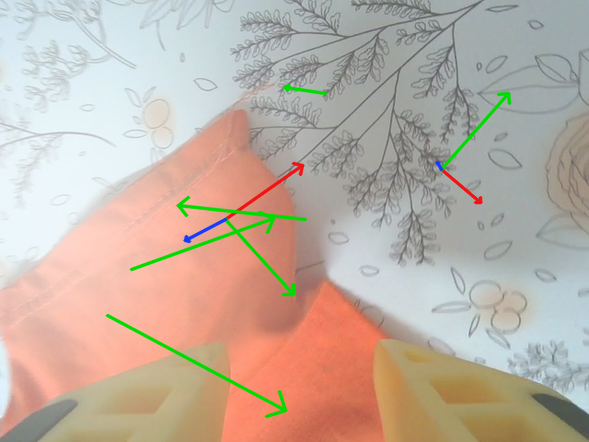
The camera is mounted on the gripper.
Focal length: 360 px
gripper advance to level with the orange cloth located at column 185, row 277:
50 mm
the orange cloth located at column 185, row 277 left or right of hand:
left
